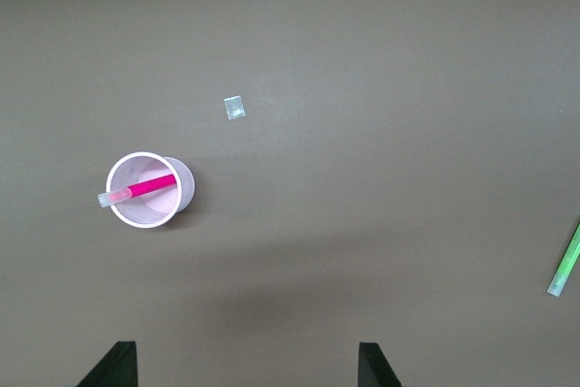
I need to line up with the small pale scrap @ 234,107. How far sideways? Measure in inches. The lateral move that lines the hand up with the small pale scrap @ 234,107 is 1.7 inches to the left.
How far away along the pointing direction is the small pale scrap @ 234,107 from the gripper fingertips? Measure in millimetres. Along the tool axis, the small pale scrap @ 234,107 sits beyond the tool tip by 375 millimetres.
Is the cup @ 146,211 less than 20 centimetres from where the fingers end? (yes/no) no
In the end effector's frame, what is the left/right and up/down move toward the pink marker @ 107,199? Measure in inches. The in-plane displacement from the gripper axis to the pink marker @ 107,199 amounts to 7.2 inches to the left and 1.9 inches up.
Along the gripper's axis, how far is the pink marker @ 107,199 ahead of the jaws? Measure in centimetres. The fingertips would come level with the pink marker @ 107,199 after a forward move of 27.4 centimetres.
